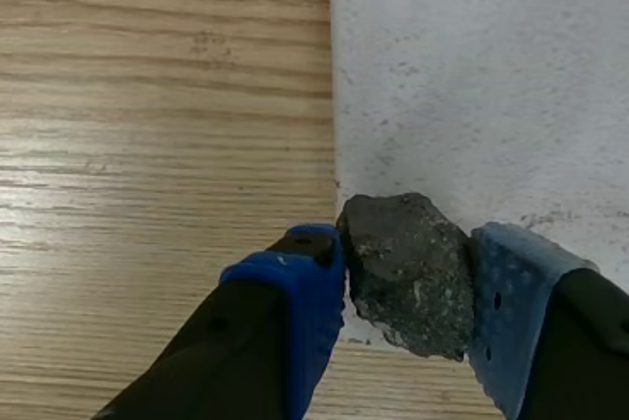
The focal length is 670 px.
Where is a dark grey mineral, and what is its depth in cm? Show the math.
Location: (411, 275)
Edge pixels: (350, 279), (471, 275)
Apparent size = √((471 − 350)² + (279 − 275)²) = 121 px
Real size ≈ 2.2 cm
Depth = focal length × real size ÷ apparent size = 670 × 2.2 ÷ 121 = 12.2 cm
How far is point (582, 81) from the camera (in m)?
0.103
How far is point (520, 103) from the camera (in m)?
0.106
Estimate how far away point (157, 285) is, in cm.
14.6
